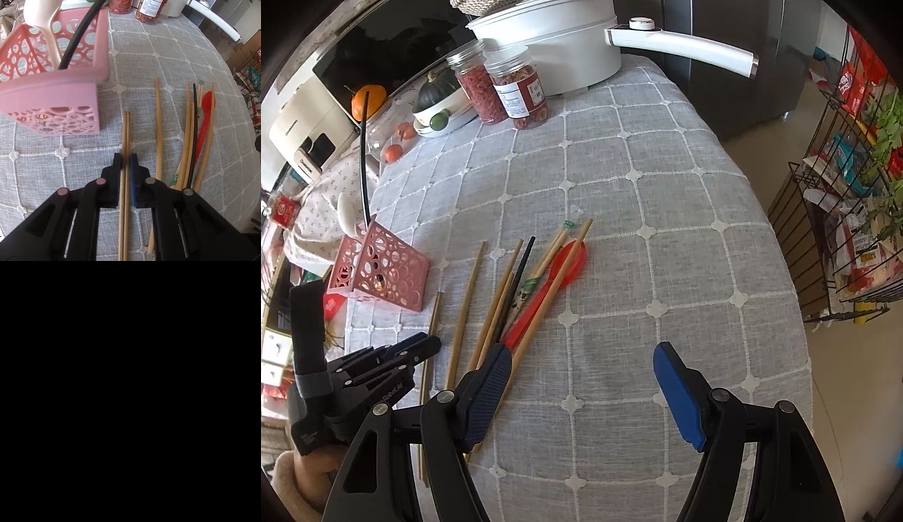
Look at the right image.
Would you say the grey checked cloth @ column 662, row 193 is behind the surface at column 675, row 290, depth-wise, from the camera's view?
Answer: Yes.
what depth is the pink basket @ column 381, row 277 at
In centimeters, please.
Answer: 17.9
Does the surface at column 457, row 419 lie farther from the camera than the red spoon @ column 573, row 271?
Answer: No.
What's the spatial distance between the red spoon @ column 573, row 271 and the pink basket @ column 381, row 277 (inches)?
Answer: 7.4
